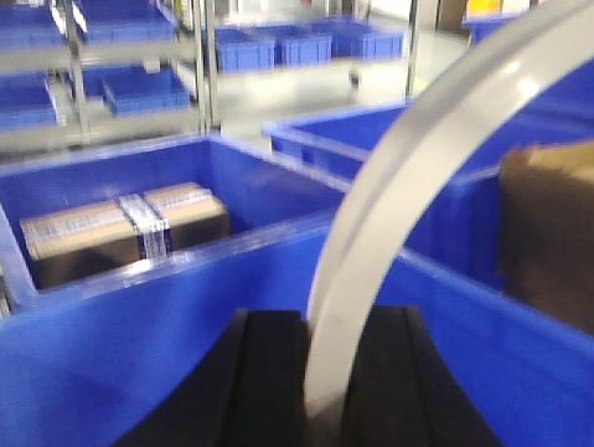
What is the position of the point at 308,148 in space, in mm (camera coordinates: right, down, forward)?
(16, -109, 886)

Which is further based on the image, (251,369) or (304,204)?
(304,204)

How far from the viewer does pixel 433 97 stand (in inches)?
4.37

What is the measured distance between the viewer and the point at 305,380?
9.8cm

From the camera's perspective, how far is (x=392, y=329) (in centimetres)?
10.7

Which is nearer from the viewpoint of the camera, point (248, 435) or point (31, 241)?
point (248, 435)

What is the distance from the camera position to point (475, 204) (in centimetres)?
67.1

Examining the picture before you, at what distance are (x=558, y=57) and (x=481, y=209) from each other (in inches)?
23.26

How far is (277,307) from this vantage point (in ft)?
1.87

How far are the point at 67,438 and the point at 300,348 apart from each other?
0.44 m

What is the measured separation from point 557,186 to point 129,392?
0.43 meters

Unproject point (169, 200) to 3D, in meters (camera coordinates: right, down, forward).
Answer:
(-0.176, -0.032, 0.848)

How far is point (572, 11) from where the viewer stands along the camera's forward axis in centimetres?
10.8

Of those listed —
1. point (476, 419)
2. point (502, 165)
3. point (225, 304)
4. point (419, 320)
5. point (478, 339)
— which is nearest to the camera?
point (476, 419)

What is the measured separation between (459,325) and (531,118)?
658 mm

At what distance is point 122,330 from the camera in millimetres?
485

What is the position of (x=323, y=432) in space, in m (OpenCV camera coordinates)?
(0.004, 0.032, 0.099)

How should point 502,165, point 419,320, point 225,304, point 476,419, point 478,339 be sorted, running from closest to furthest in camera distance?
point 476,419, point 419,320, point 478,339, point 225,304, point 502,165

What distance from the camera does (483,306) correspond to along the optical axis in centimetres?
41.4

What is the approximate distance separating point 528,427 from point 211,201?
53.5 centimetres

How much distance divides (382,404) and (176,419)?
2.8 centimetres

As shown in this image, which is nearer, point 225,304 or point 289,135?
point 225,304

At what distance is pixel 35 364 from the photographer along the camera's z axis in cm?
44.7
